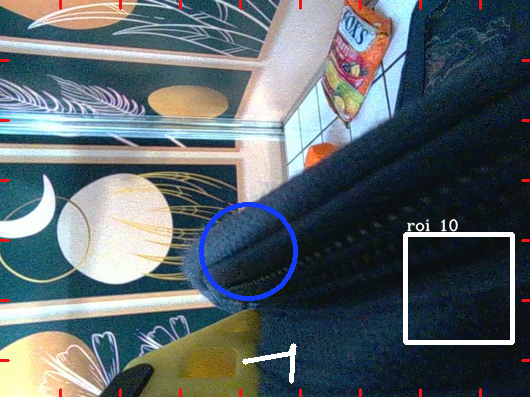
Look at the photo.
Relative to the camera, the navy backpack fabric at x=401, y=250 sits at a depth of 69 mm.
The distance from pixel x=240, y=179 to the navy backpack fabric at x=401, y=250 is 821 mm.
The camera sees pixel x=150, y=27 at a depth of 530 mm.
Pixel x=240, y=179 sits 882 mm from the camera.
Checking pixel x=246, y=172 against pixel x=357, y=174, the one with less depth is pixel x=357, y=174.
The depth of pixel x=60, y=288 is 733 mm.
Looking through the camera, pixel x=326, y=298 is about 75 mm away.
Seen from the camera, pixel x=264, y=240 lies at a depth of 72 mm.
